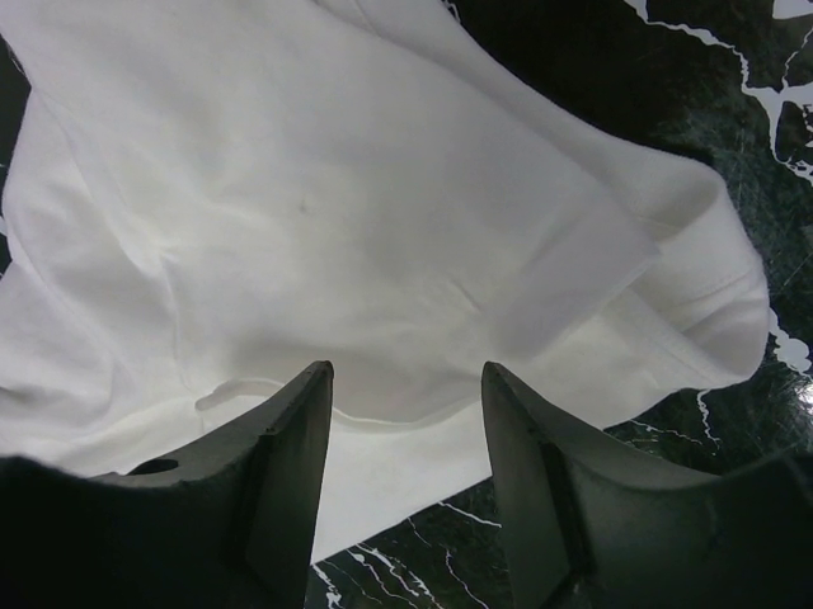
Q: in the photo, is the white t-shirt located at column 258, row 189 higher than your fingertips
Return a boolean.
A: true
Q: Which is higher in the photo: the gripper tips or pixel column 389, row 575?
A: the gripper tips
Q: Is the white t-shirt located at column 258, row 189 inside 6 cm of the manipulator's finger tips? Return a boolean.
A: false
